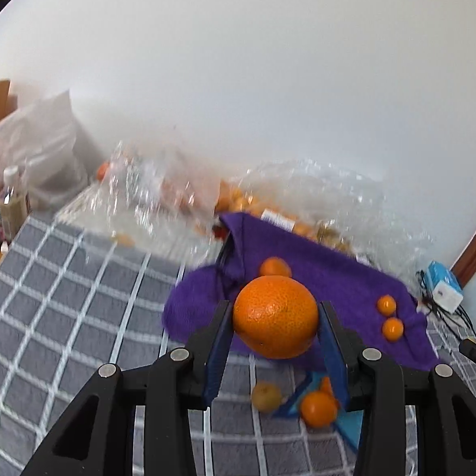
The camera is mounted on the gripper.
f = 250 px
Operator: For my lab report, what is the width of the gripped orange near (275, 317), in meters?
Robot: approximately 0.038 m
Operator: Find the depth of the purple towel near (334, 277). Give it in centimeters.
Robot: approximately 40.0 cm
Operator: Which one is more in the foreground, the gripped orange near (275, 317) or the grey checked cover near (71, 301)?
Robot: the gripped orange
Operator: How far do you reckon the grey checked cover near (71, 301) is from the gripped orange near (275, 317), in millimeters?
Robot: approximately 205 mm
